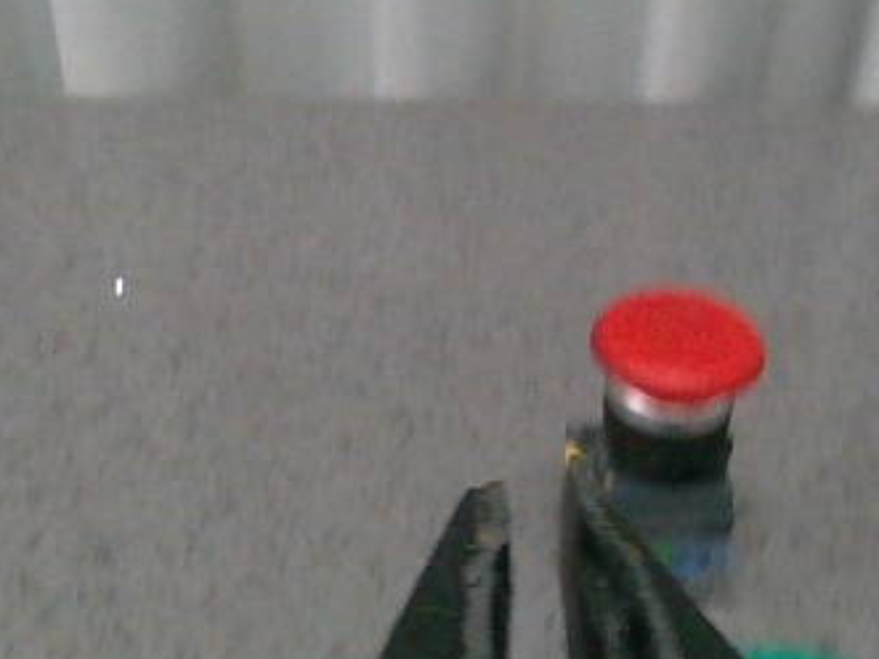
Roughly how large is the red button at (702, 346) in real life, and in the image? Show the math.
Physical size ≈ 3.7 cm
Endpoints: (593, 346), (763, 346)
Size in pixels = 763 - 593 = 170 px
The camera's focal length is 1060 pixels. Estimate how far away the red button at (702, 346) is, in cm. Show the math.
Distance = focal length · physical size / size in pixels = 1060 · 3.7 / 170 = 23.1 cm
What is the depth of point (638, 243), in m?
0.438
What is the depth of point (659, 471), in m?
0.242
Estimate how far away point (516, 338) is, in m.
0.374
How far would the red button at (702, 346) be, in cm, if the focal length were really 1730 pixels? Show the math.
Distance = focal length · physical size / size in pixels = 1730 · 3.7 / 170 = 37.7 cm
